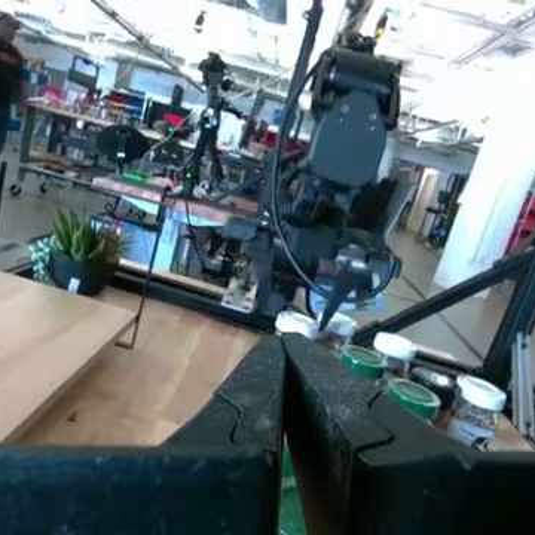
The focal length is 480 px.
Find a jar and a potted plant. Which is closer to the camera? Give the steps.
Jar: at (476, 409), depth ≈ 43.5 cm
Potted plant: at (86, 245), depth ≈ 68.2 cm
Compare the depths: 43.5 < 68.2
Closer: jar
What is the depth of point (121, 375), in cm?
52.3
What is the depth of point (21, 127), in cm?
413.4
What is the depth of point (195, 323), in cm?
73.2
